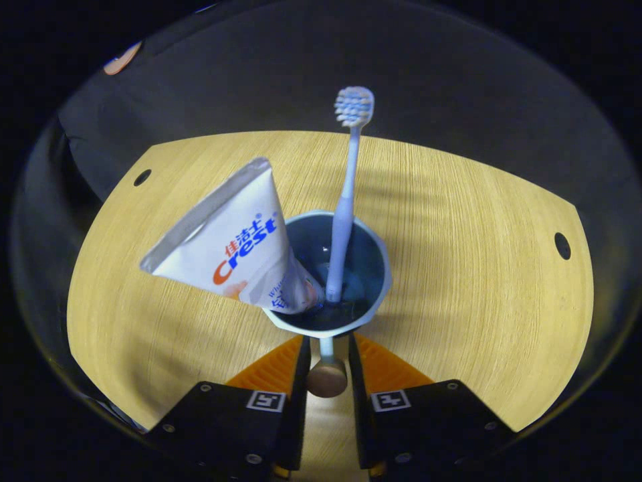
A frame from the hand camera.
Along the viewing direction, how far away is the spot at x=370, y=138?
31.5 centimeters
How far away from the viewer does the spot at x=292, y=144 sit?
32.6 centimeters
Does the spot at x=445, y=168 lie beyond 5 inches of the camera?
yes
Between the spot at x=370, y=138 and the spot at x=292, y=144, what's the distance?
12.9 centimeters
